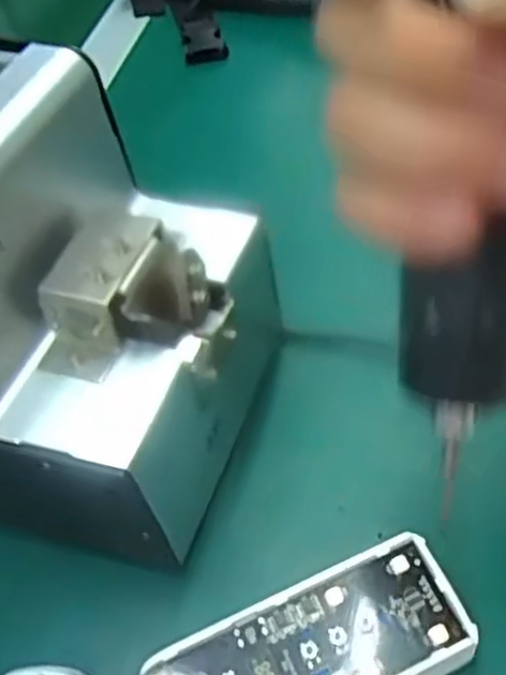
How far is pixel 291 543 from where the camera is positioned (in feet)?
1.001

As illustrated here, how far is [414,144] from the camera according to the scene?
16.0 centimetres

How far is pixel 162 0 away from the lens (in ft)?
1.950

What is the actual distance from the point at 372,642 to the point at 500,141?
171mm

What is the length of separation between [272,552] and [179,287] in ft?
0.370

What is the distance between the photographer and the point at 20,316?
283 millimetres

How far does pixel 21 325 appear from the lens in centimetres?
28.3

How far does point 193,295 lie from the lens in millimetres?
282

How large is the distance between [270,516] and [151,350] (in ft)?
0.296

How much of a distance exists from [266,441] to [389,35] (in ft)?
0.661

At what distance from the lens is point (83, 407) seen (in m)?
0.261

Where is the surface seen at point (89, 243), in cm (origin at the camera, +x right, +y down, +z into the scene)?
(-5.6, -3.3, 27.5)

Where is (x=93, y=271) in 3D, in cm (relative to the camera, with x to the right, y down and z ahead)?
(-5.3, -2.3, 26.6)

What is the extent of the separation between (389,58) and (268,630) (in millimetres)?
188

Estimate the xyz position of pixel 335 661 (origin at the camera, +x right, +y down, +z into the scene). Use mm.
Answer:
(28, 107, 243)

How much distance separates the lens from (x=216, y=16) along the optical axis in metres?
0.578

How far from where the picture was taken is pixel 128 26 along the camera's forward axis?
60.0 centimetres
